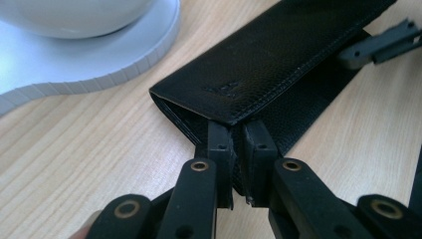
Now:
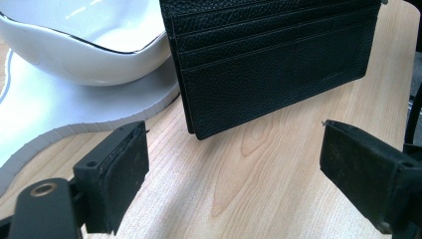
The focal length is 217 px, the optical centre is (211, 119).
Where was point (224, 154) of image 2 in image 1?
hidden
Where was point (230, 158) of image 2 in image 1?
hidden
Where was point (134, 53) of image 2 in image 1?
out of view
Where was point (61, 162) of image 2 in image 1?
[27, 127]
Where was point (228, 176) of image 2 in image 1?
hidden
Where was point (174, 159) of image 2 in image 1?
[157, 126]
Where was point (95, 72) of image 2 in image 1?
[48, 13]
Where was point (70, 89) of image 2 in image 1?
[36, 44]
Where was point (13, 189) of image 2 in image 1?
out of view
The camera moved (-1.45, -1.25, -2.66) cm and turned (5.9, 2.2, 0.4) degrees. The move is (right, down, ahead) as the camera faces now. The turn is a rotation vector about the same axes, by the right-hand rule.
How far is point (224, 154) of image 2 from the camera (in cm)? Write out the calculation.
In image 1: hidden, so can't triangulate
Depth by eye: about 18.7 cm
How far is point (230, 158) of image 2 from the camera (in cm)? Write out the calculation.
In image 1: hidden, so can't triangulate
Depth by eye: about 18.6 cm
